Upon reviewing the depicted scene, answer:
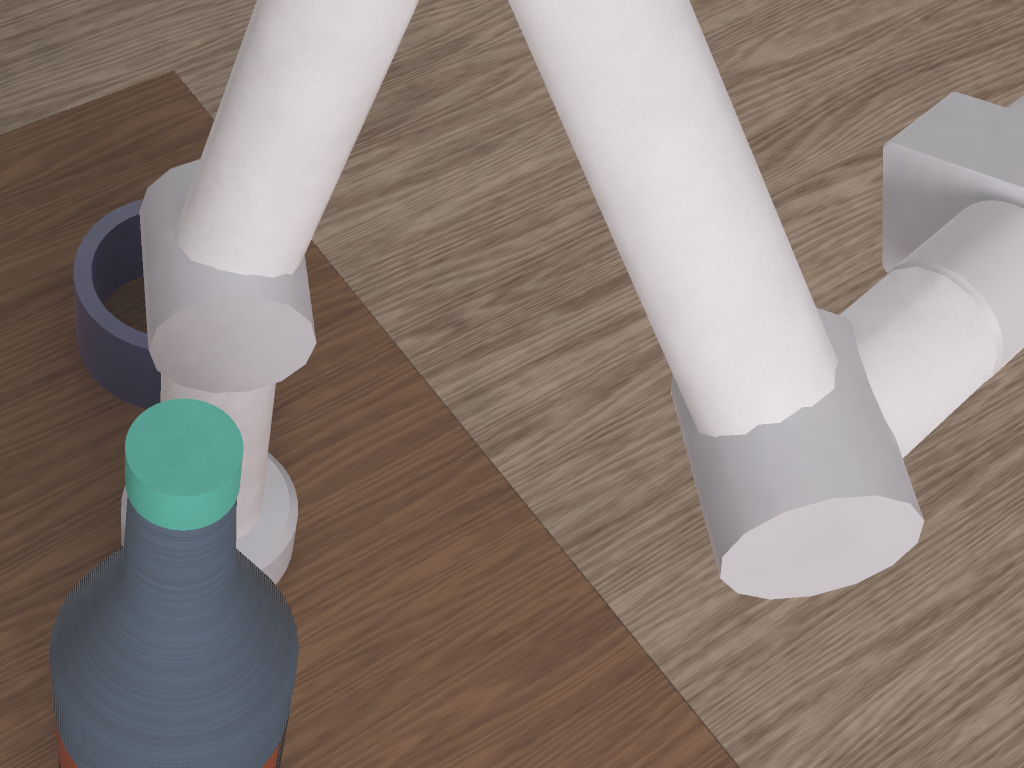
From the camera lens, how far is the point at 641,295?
0.471m

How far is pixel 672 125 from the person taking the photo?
0.443 m

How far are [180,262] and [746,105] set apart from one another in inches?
65.85

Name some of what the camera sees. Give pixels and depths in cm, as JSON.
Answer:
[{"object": "bottle", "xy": [175, 617], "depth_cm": 48.5}]

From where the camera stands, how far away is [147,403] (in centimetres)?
79.7

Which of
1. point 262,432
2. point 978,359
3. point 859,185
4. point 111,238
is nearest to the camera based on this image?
point 978,359

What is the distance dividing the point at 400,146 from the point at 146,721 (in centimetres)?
157.4

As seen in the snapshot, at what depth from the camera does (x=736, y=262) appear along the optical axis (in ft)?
1.488

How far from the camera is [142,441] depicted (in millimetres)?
441

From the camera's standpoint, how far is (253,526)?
2.415 feet

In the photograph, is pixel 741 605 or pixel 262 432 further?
pixel 741 605

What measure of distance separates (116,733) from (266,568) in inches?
8.87

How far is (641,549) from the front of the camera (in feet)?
5.806

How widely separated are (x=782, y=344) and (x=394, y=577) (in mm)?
352

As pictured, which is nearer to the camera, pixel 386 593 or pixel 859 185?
pixel 386 593

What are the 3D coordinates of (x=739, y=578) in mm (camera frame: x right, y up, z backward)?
(63, -54, -479)

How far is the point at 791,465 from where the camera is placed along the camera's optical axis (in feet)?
1.499

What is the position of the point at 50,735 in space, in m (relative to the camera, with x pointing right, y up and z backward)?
(-0.189, -0.144, -0.704)
